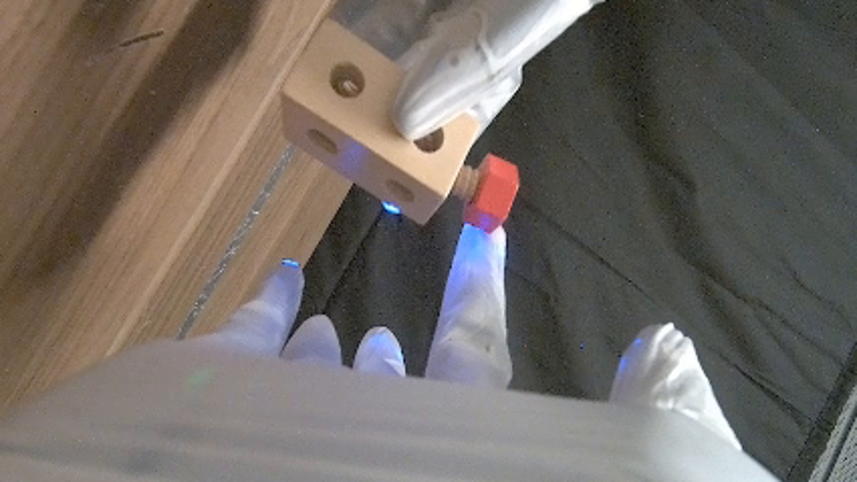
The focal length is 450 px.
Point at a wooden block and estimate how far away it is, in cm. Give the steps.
Position in the image: (341, 83)
Edges: (295, 69), (455, 178)
Apparent size = sqrt((455 - 295)^2 + (178 - 69)^2) = 194 px
Actual size ≈ 5.7 cm
Depth = focal length * actual size / apparent size = 450 * 5.7 / 194 = 13.2 cm
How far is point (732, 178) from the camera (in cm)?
69.6
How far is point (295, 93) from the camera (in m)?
0.129
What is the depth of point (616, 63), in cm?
68.0
